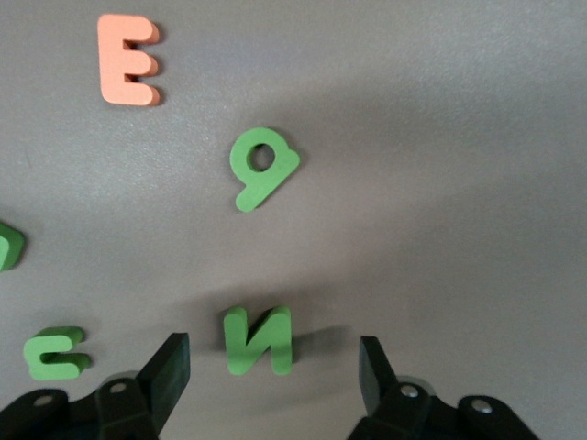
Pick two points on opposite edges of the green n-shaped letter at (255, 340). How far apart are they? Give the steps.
Real span ~ 2.9 cm
Edge pixels: (226, 341), (291, 340)
Span in the image = sqrt((291 - 226)**2 + (341 - 340)**2) = 65 px
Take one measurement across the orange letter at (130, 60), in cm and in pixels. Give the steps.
Real span ~ 2.1 cm
Edge pixels: (99, 60), (154, 60)
Span in the image = 154 - 99 = 55 px
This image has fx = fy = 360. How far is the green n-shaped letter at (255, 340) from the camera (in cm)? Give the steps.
Depth = focal length * real span / span in the image = 360 * 2.9 / 65 = 16.1 cm
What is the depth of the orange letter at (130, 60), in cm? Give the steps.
Depth = focal length * real span / span in the image = 360 * 2.1 / 55 = 13.7 cm
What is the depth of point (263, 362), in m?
0.171
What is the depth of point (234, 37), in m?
0.137
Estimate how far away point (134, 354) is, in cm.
17.1
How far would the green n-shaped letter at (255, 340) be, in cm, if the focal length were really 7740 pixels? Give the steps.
Depth = focal length * real span / span in the image = 7740 * 2.9 / 65 = 345.3 cm
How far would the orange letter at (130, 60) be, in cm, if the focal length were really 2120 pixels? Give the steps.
Depth = focal length * real span / span in the image = 2120 * 2.1 / 55 = 80.9 cm
